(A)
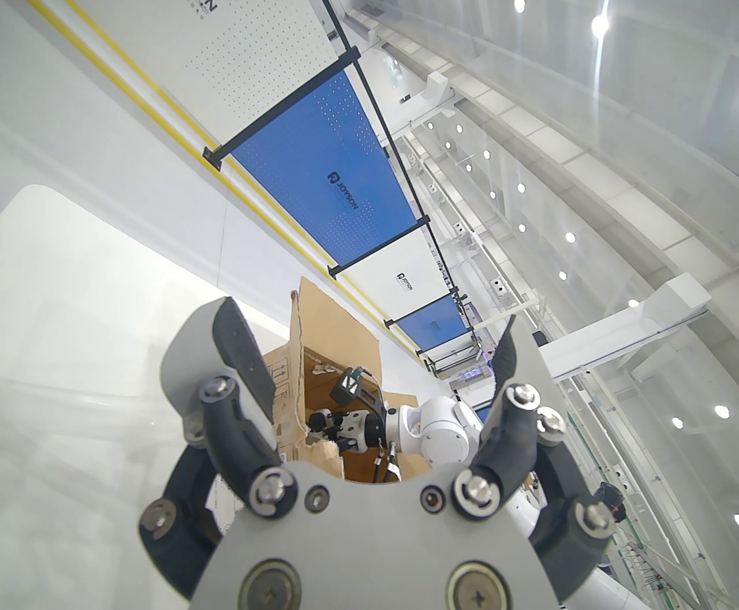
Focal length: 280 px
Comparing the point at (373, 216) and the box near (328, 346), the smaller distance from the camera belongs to the box near (328, 346).
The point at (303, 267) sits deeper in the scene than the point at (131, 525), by 221 centimeters.
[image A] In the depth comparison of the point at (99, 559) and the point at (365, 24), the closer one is the point at (99, 559).
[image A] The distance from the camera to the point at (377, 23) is 763 centimeters.
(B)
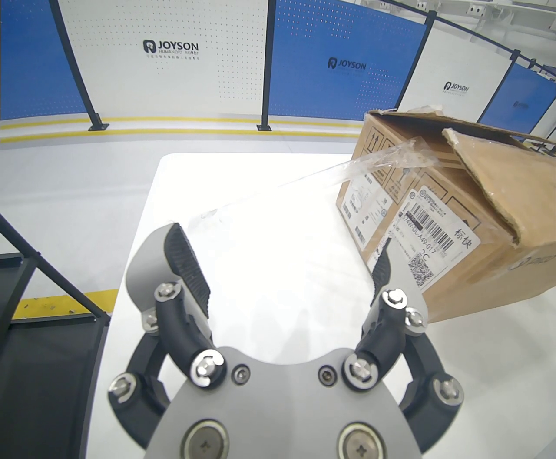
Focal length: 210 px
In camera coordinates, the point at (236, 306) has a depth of 24 centimeters.
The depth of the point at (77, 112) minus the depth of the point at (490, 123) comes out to -95 centimeters.
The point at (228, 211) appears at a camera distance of 35 centimeters.
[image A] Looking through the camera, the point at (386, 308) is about 380 centimeters away.
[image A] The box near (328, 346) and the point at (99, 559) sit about 35 centimeters from each other.
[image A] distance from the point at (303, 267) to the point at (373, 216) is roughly 81 centimeters
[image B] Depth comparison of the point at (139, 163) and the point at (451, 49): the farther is the point at (451, 49).
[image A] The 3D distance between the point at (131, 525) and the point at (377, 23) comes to 1126 centimeters.
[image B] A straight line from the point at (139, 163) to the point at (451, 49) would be 309 centimeters long.
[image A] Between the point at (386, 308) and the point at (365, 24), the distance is 920 centimeters.
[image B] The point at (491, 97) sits 233 centimeters from the camera.
